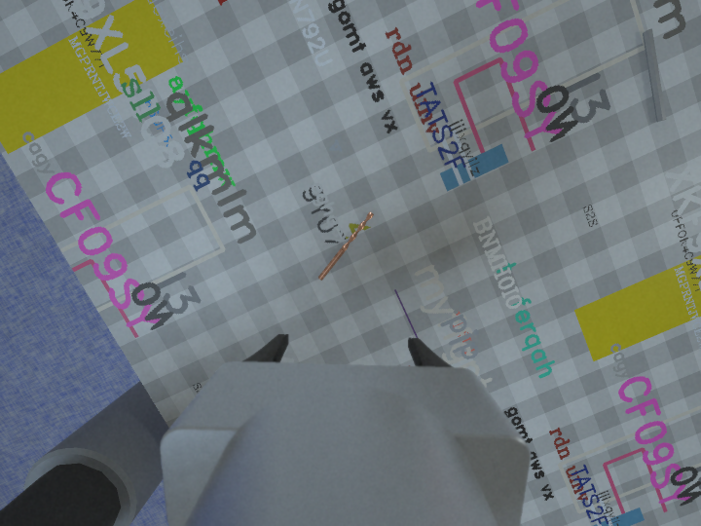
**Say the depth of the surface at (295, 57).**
approx. 214 millimetres

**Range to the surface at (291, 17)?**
approx. 211 millimetres

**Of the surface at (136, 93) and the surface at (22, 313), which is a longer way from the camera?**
the surface at (22, 313)

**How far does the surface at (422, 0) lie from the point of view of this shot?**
approx. 209 millimetres

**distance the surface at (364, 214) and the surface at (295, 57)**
approx. 120 millimetres

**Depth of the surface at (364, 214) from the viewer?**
approx. 230 millimetres

